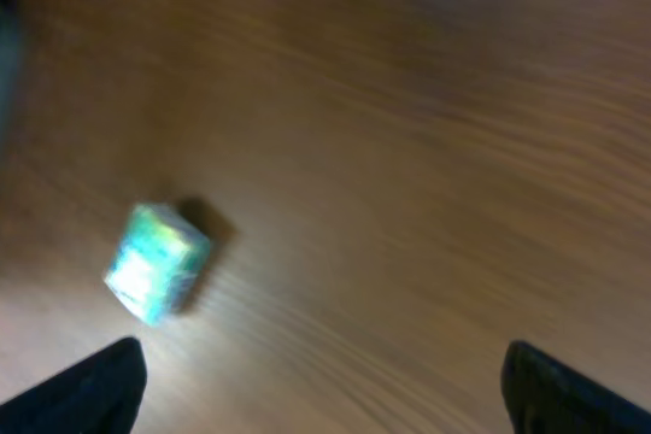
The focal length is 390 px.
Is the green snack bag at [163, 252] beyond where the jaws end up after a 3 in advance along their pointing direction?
Yes
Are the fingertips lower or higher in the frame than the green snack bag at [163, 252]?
Lower
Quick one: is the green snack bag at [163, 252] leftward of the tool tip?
Yes
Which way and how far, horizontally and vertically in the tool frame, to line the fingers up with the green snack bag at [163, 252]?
Left by 4.3 in and down by 2.5 in
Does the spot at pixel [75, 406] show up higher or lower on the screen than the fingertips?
Lower
